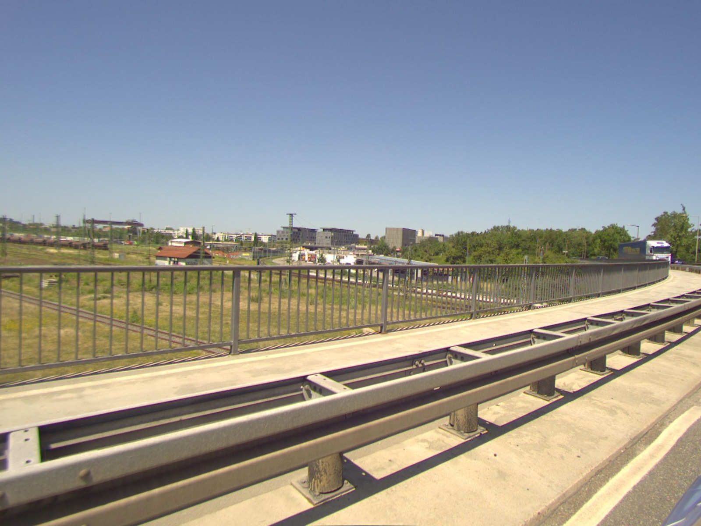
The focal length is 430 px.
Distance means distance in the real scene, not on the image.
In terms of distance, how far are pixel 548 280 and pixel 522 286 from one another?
128 cm

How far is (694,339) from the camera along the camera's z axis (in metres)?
6.99

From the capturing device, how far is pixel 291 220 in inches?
3016

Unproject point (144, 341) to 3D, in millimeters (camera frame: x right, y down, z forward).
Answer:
(-18524, 6787, 39970)

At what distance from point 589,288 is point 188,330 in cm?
4182

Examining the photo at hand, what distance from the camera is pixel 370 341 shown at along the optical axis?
43276mm

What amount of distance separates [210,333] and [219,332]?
2.97 feet

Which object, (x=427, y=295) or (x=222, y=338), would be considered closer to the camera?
(x=427, y=295)

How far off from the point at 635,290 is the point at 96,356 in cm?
3588

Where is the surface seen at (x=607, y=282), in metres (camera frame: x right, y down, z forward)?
(7.85, 0.56, 12.98)

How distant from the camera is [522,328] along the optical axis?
23.6ft

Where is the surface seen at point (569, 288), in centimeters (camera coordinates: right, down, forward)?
(560, 62, 1090)

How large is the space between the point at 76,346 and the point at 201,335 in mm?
10417

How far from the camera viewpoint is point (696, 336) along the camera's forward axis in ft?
23.8

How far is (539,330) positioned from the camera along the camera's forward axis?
7124mm

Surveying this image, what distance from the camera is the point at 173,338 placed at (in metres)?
43.4

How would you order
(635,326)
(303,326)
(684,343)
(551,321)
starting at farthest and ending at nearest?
(303,326) → (551,321) → (684,343) → (635,326)

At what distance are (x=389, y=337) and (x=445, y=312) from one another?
38411 mm

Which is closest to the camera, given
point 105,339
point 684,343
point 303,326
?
point 684,343

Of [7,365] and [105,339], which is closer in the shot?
[7,365]

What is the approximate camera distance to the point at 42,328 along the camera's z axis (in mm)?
43237

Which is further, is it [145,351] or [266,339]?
[266,339]

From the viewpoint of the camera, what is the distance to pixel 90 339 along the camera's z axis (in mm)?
39875
